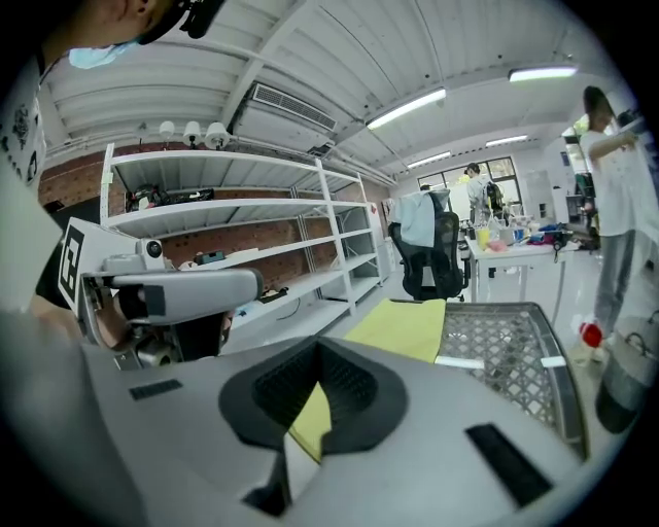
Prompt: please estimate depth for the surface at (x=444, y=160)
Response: Around 3.66 metres.

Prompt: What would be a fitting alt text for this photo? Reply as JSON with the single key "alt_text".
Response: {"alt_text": "Fisheye view past a grey gripper toward a yellow cloth-like sheet, a metal basket, white shelves and people in a bright room."}

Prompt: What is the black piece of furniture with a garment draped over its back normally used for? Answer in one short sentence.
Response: It is a chair, normally used for sitting on.

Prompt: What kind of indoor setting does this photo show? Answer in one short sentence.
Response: It shows a bright workshop or lab-like room with white shelving and a white ceiling.

